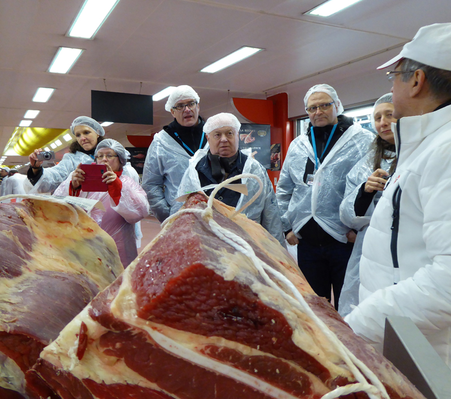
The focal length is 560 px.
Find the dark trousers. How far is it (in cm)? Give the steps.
Position in the image: (325, 266)
Edges: (317, 245), (337, 308)
Apparent size = √((337 − 317)² + (308 − 245)²) = 66 px
True size ≈ 37.9 cm
Distance from the camera = focal length × true size / apparent size = 560 × 37.9 / 66 = 321.6 cm
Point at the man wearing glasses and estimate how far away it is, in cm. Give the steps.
Position in the image: (321, 189)
Edges: (316, 292), (326, 84)
Apparent size = √((326 − 316)² + (292 − 84)²) = 208 px
True size ≈ 120.9 cm
Distance from the camera = focal length × true size / apparent size = 560 × 120.9 / 208 = 325.5 cm
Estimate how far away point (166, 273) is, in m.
1.477
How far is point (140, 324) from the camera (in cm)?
147.0
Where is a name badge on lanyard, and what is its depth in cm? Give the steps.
Position in the image: (316, 159)
Edges: (308, 185), (336, 123)
Apparent size = √((336 − 308)² + (185 − 123)²) = 68 px
True size ≈ 39.7 cm
Distance from the camera = focal length × true size / apparent size = 560 × 39.7 / 68 = 326.9 cm
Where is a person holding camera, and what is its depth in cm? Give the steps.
Position in the image: (367, 193)
Edges: (341, 316), (389, 93)
Apparent size = √((389 − 341)² + (316 − 93)²) = 228 px
True size ≈ 123.3 cm
Distance from the camera = focal length × true size / apparent size = 560 × 123.3 / 228 = 302.8 cm
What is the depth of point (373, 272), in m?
2.112
